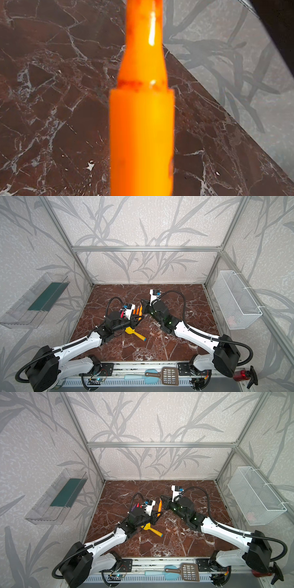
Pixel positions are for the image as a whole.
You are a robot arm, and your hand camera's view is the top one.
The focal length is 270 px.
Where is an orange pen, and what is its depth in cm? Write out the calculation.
Position in the image: (141, 191)
Edge pixels: (110, 156), (173, 156)
Apparent span = 173 - 110 = 63 px
Actual span ~ 1.4 cm
Depth = focal length * actual span / apparent span = 270 * 1.4 / 63 = 6.0 cm
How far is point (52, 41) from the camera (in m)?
0.474
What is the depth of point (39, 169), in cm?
31.5
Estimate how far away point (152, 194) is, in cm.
5.8
